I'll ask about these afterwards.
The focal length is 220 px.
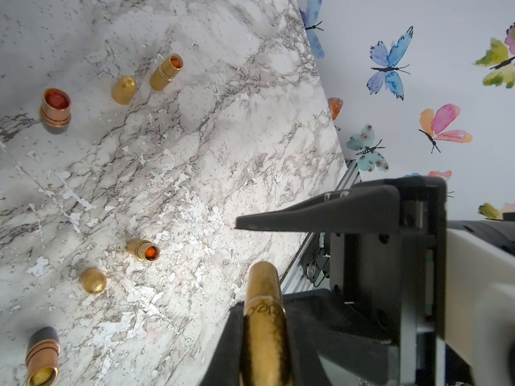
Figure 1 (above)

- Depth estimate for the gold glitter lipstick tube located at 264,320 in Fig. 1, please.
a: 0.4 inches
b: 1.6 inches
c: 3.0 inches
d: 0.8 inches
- c
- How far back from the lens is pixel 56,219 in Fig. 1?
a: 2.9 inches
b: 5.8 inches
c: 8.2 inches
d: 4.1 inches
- c
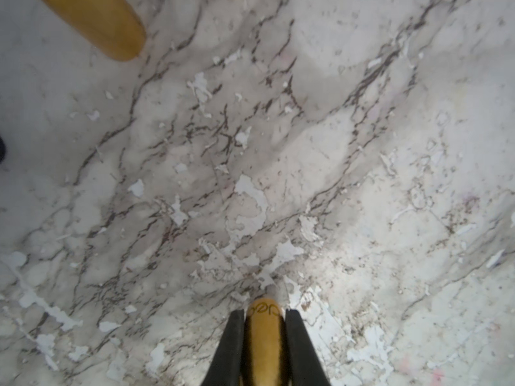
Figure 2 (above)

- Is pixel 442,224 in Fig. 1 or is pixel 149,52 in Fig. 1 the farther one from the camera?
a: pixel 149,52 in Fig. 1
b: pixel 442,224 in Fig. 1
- a
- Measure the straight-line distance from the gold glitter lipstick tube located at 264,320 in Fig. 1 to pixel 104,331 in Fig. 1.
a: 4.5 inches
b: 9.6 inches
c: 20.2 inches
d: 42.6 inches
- b
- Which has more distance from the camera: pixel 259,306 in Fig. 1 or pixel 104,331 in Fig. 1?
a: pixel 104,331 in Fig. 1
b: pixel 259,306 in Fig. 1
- a
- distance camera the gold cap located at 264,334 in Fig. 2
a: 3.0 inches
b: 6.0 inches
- a
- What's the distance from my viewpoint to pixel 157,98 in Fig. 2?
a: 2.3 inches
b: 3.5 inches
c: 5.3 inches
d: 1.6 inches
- b
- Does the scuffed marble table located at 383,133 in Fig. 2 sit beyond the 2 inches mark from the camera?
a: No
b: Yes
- b
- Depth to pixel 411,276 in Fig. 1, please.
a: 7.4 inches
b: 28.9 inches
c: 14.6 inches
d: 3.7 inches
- d
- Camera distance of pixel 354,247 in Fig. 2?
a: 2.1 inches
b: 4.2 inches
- b
